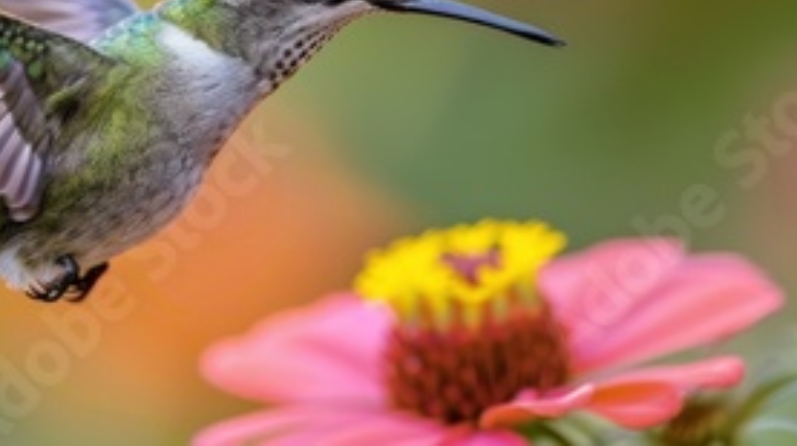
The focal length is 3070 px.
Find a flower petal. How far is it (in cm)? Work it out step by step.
Pixel: (651, 300)
Opposite edges: (553, 306), (781, 292)
Size in the image = √((781 − 553)² + (306 − 292)²) = 228 px
True size ≈ 2.5 cm
Distance from the camera = focal length × true size / size in the image = 3070 × 2.5 / 228 = 33.7 cm
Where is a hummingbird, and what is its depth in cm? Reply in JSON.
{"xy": [18, 84], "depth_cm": 30.5}
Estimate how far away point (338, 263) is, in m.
0.450
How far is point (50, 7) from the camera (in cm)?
35.8
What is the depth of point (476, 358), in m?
0.345
